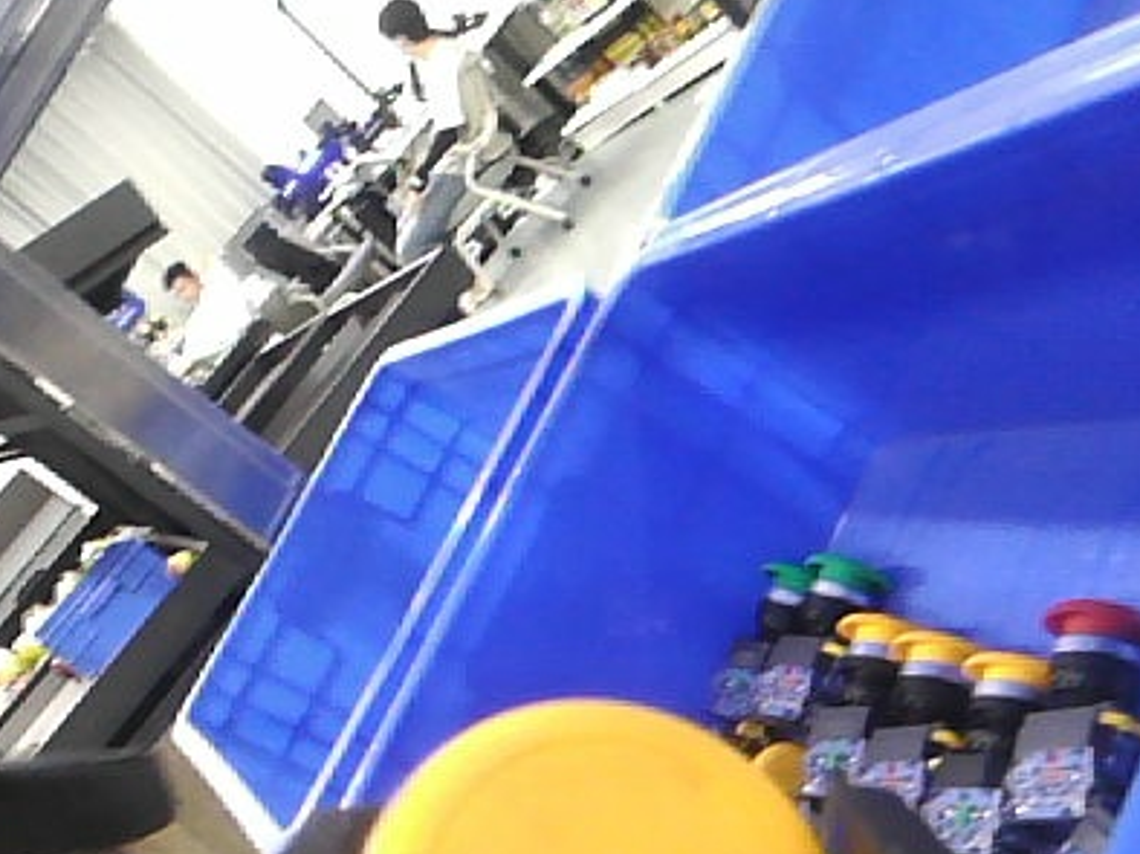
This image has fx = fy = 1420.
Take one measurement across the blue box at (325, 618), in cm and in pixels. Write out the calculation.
Real span: about 31.8 cm
Endpoints: (226, 796), (494, 319)
Span in pixels = sqrt((494 - 226)^2 + (796 - 319)^2) = 547 px
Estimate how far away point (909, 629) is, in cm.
58.0
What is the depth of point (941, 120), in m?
0.466
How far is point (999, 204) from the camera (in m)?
0.457
